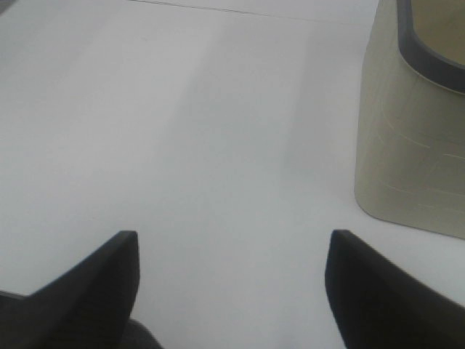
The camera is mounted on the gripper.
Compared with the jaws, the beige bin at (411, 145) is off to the right.
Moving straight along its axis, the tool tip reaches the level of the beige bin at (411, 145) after eight inches.
